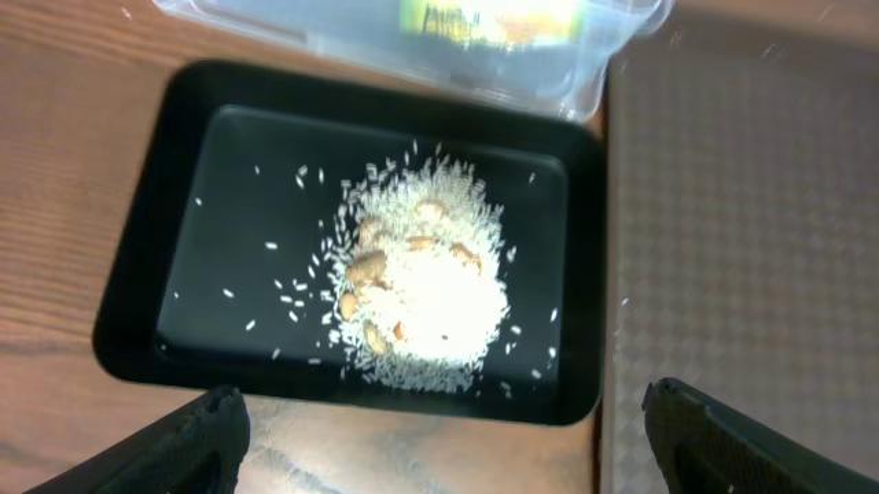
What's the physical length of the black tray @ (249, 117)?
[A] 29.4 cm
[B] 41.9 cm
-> [A] 29.4 cm
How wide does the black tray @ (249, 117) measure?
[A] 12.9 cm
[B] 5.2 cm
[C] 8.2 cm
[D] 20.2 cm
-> [D] 20.2 cm
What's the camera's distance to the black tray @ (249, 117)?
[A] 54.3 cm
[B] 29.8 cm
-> [B] 29.8 cm
